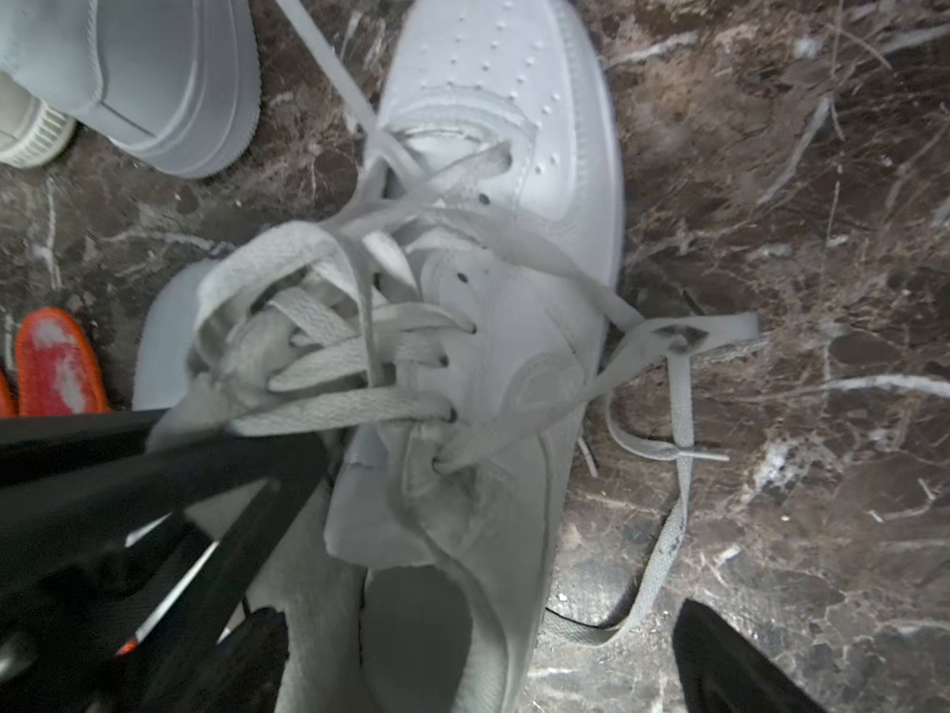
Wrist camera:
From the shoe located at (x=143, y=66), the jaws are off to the right as seen in the photo.
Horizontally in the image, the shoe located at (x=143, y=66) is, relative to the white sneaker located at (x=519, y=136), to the left.
